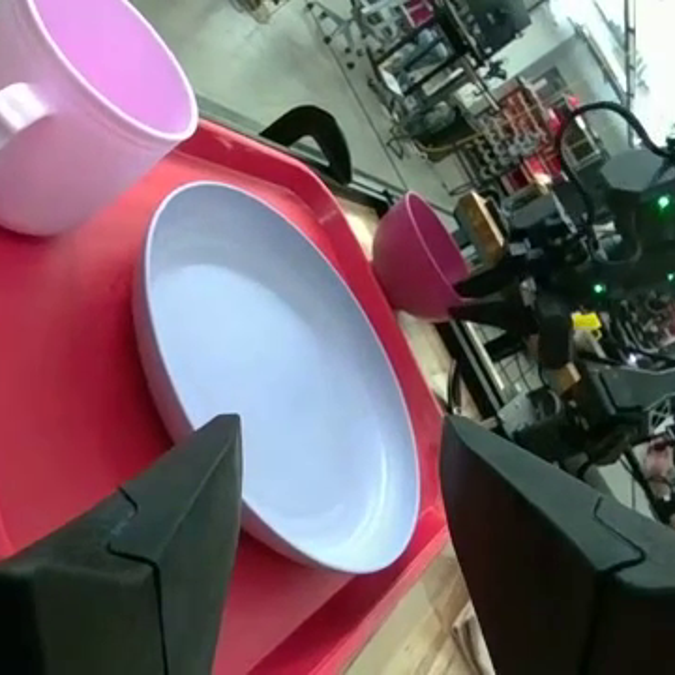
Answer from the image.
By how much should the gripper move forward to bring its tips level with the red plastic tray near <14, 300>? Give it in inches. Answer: Still 6.3 in.
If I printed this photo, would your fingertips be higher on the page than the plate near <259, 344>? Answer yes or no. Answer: No.
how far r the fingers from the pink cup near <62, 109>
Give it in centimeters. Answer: Roughly 18.3 cm.
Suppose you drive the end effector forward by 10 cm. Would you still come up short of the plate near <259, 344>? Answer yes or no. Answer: Yes.
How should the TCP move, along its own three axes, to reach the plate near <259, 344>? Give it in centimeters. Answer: Go 3.5 cm left, 8.4 cm down and 28.6 cm forward.
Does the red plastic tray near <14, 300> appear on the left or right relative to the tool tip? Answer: Left, judging by the image.
